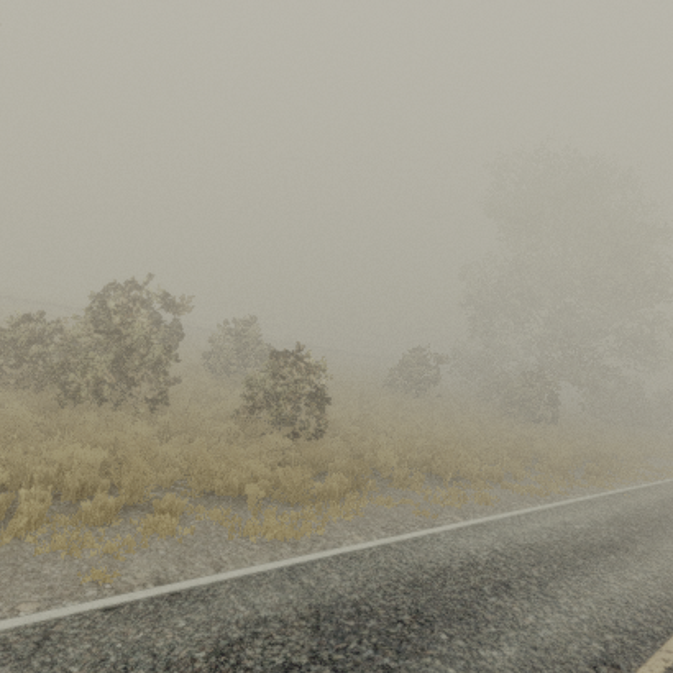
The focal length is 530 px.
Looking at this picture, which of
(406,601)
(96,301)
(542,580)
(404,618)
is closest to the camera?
(404,618)

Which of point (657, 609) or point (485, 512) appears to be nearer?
point (657, 609)

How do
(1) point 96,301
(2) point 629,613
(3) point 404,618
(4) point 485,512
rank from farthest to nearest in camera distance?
(1) point 96,301 > (4) point 485,512 > (2) point 629,613 > (3) point 404,618

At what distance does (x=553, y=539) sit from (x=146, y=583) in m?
7.14

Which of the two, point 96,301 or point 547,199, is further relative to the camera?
point 547,199

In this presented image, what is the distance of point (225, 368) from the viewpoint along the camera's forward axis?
22.0 meters

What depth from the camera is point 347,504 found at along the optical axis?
9845 mm

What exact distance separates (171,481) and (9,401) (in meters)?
5.53

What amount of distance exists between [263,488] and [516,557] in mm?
4389

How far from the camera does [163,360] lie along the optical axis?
45.0 feet

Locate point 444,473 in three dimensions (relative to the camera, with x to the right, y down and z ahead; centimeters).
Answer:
(272, 339, 1357)

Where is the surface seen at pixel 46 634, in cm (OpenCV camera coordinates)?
(-247, 252, 481)

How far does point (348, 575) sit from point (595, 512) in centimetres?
800

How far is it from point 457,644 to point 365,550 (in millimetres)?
2304

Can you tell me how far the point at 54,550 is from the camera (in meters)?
6.53

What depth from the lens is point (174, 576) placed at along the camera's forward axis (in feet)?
21.1

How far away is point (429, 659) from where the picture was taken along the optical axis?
5377 millimetres

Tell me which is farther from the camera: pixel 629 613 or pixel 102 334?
pixel 102 334

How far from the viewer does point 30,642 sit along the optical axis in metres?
4.66

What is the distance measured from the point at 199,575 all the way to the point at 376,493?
17.6 feet

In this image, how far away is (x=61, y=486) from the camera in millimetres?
8352
